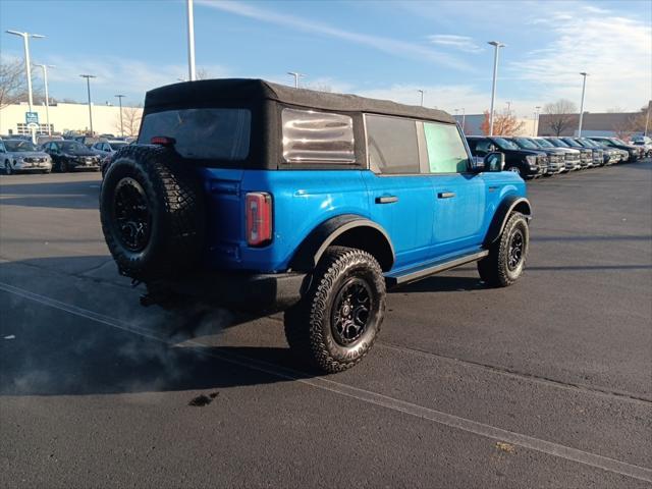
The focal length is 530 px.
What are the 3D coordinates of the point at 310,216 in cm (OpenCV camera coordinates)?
(-11, -20, 377)

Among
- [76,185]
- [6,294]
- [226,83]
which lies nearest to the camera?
[226,83]

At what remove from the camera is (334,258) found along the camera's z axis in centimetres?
381

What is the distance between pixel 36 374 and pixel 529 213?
5.66 meters

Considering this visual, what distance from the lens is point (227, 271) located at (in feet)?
12.3

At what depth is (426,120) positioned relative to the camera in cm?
529

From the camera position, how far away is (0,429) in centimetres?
319

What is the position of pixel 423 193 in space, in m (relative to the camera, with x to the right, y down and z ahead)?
(0.89, -0.47, 4.86)

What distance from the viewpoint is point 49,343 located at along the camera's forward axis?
4473 millimetres

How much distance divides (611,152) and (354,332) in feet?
111

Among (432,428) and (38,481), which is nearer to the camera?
(38,481)

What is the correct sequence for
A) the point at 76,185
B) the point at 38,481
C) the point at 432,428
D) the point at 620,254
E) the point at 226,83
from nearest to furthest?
the point at 38,481 → the point at 432,428 → the point at 226,83 → the point at 620,254 → the point at 76,185

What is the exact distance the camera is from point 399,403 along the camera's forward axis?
3.55 m

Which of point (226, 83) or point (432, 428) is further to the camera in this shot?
point (226, 83)

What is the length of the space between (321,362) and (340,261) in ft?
2.43

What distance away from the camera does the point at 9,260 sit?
739 cm

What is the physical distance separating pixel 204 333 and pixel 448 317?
237 centimetres

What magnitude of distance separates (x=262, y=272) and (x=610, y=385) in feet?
8.65

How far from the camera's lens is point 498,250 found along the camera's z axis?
6.14m

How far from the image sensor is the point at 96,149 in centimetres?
2667

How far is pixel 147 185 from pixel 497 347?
122 inches

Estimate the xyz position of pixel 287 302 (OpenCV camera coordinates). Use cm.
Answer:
(-26, 39, 360)

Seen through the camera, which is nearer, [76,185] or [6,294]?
[6,294]
